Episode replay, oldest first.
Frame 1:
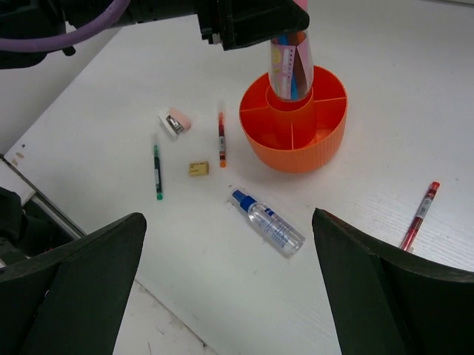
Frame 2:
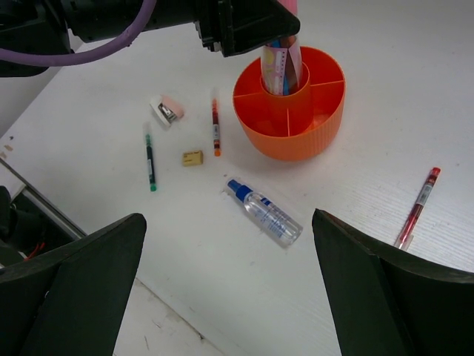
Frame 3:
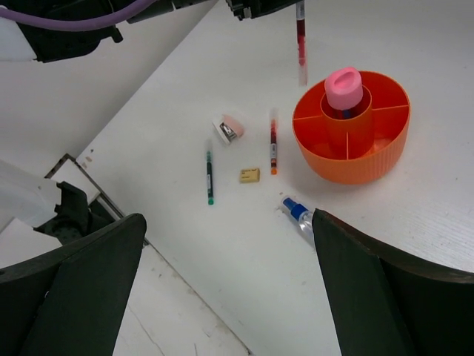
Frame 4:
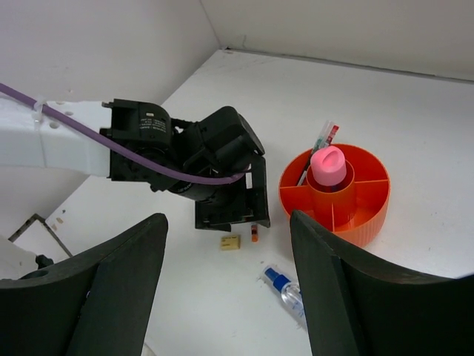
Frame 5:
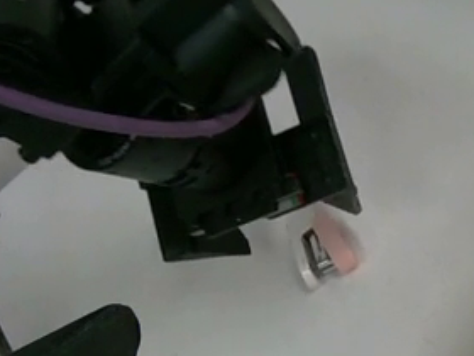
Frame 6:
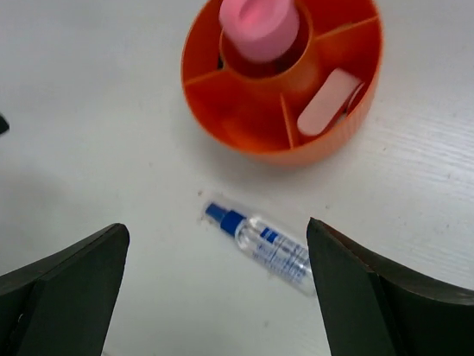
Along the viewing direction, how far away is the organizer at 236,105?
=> About 12.0 inches.
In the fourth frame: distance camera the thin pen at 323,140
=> About 17.0 inches.
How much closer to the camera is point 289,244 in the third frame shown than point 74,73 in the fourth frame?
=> 9.8 inches.
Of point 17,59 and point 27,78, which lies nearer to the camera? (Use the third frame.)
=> Point 17,59.
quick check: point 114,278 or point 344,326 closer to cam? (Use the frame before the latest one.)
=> Point 344,326.
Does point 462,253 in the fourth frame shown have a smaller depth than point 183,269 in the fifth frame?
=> Yes.
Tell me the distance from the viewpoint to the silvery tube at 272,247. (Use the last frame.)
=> About 11.8 inches.
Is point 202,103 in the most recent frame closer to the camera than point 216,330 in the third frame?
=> Yes.
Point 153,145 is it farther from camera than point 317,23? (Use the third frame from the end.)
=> No.
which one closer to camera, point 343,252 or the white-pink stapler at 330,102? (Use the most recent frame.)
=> Point 343,252.
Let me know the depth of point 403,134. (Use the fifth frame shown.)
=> About 21.5 inches.
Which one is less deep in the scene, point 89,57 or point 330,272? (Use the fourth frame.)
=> Point 330,272.
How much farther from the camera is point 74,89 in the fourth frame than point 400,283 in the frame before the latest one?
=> 8.8 inches.
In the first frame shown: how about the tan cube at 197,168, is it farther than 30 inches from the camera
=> No.
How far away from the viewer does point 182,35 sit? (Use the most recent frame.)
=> About 15.2 inches.
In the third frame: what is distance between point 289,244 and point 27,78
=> About 26.1 inches.
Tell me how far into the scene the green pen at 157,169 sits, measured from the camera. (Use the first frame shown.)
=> About 20.8 inches.
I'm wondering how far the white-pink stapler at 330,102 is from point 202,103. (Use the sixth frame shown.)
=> About 4.0 inches.
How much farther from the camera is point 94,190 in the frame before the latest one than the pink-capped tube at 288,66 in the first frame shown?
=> 15.4 inches.
